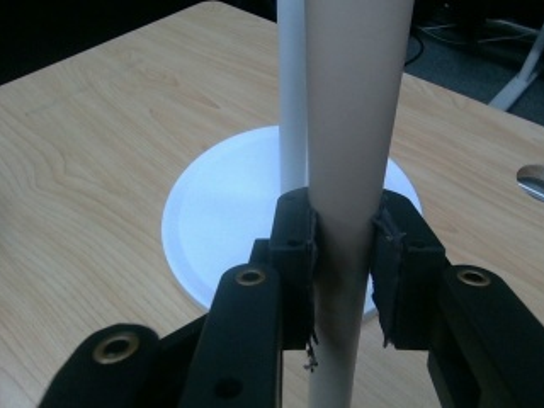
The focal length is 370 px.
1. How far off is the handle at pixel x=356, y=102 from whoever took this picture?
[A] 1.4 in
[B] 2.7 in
[B]
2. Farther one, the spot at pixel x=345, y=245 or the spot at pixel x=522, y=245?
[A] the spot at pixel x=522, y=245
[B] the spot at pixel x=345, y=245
[A]
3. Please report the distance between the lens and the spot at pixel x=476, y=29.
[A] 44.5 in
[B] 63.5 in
[B]
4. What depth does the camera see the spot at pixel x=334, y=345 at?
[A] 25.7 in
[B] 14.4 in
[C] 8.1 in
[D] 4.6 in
[D]
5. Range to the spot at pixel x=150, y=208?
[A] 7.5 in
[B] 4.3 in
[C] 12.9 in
[C]
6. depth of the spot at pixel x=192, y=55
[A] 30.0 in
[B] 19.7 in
[B]
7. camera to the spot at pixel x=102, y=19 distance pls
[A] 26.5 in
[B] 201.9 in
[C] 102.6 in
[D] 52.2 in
[D]
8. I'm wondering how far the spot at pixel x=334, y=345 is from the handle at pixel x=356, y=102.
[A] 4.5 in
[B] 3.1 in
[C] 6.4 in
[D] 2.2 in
[B]
